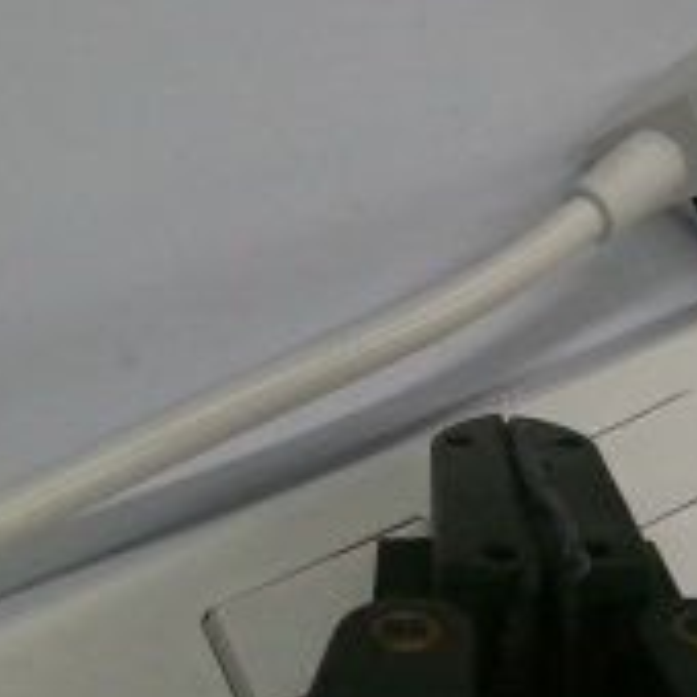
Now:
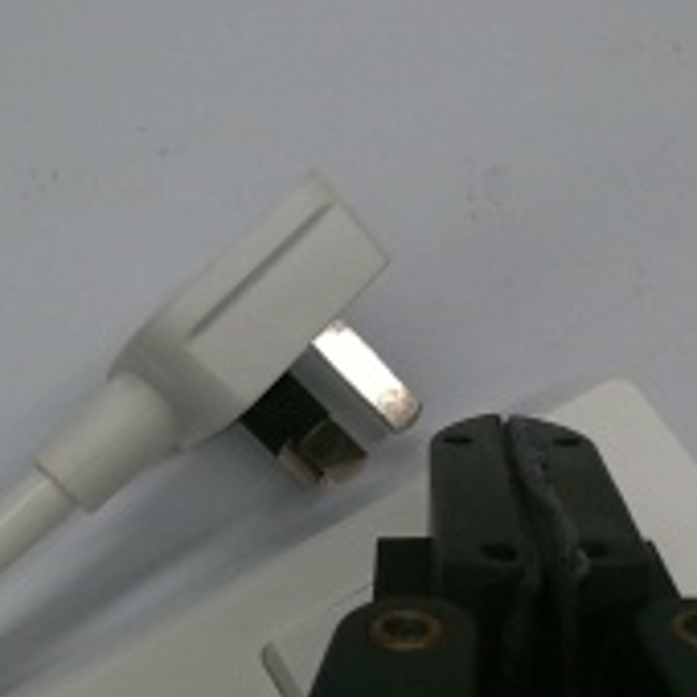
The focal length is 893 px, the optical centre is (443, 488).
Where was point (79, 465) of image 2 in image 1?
[617, 197]
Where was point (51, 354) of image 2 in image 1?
[508, 129]
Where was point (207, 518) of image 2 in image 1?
[642, 281]
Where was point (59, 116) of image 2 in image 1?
out of view
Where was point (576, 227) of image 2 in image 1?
out of view
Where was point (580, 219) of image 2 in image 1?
out of view
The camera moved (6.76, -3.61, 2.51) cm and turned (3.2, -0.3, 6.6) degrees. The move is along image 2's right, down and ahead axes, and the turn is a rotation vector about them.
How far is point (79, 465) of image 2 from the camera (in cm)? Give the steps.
Match in image 1: (617, 197)
Lens distortion: small
Corrected for the turn = (617, 197) rotated by (-3.2, 0.3, -6.6) degrees = (588, 233)
Parallax in x = 588 - 79 = 509 px
Pixels from centre = 588 - 443 = 145 px
Depth = (focal length * move right - pixels from centre * move ahead) / parallax = (893 * 6.76 - 145 * 2.51) / 509 = (6036.68 - 363.95) / 509 = 5672.73 / 509 = 11.1 cm
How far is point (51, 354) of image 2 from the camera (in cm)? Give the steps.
Match in image 1: (508, 129)
Lens distortion: small
Corrected for the turn = (508, 129) rotated by (-3.2, 0.3, -6.6) degrees = (473, 180)
Parallax in x = 473 - 51 = 422 px
Pixels from centre = 473 - 443 = 30 px
Depth = (focal length * move right - pixels from centre * move ahead) / parallax = (893 * 6.76 - 30 * 2.51) / 422 = (6036.68 - 75.3) / 422 = 5961.38 / 422 = 14.1 cm
